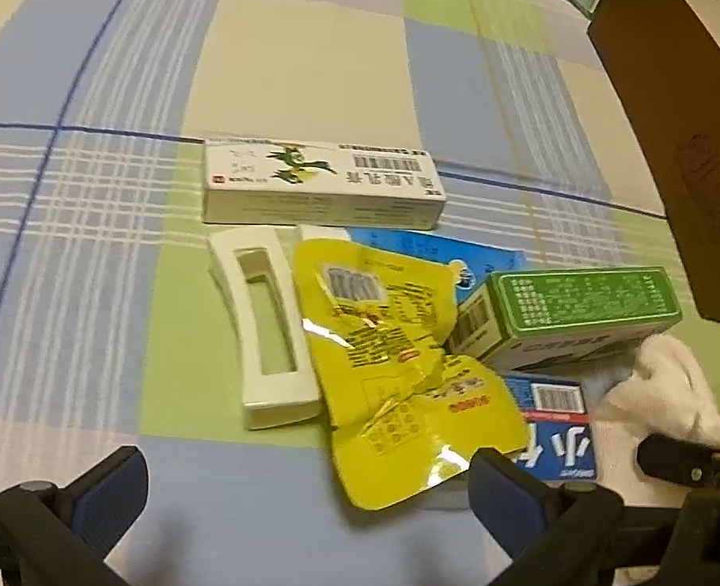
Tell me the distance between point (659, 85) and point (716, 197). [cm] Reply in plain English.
A string stretched from point (659, 85) to point (716, 197) would measure 11.6 cm.
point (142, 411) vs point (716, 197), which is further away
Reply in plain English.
Of point (142, 411) and point (716, 197), the more remote from the camera is point (716, 197).
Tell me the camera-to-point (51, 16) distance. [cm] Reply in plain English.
Point (51, 16) lies at roughly 32.6 cm from the camera.
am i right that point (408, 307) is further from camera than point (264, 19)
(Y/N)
N
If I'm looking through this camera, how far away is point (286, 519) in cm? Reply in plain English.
Measured from the camera, point (286, 519) is 21.4 cm away.
